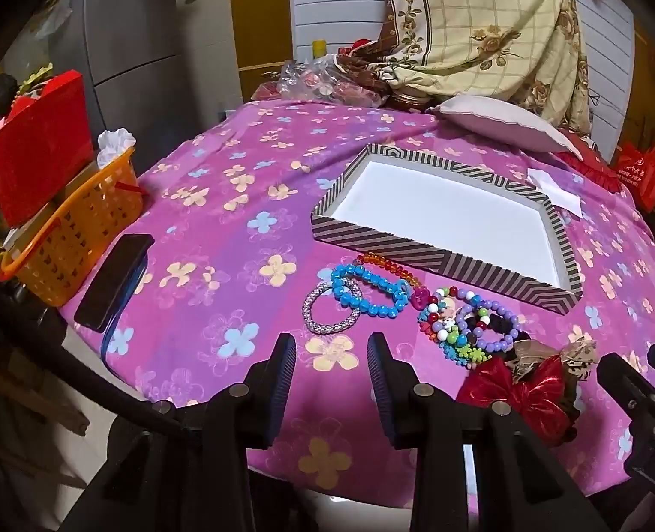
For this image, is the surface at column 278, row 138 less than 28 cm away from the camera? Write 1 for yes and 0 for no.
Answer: 0
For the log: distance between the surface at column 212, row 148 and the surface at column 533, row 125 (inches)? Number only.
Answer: 31
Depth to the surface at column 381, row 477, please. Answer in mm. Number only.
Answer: 143
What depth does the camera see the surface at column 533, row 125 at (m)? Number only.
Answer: 0.43
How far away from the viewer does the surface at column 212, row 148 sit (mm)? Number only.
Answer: 540
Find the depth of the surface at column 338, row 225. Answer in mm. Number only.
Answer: 277
